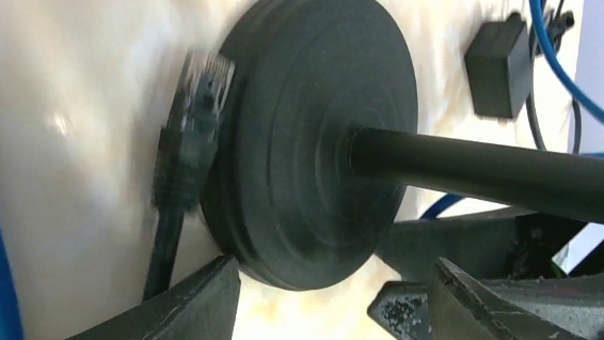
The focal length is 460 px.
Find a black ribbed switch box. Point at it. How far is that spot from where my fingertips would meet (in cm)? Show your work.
Where the fingertips would meet: pixel (328, 269), depth: about 14.9 cm
Black ribbed switch box: pixel (498, 57), depth: about 25.0 cm
Ahead = object depth - fingertip depth = 25.0 - 14.9 = 10.1 cm
Right of the fingertips: about 9.3 cm
Down from the fingertips: about -10.2 cm
Straight-line distance = sqrt(ahead^2 + right^2 + down^2) = sqrt(10.1^2 + 9.3^2 + (-10.2)^2) = 17.1 cm
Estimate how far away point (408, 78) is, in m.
0.183
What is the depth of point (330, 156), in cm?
15.2
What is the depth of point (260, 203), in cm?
13.4
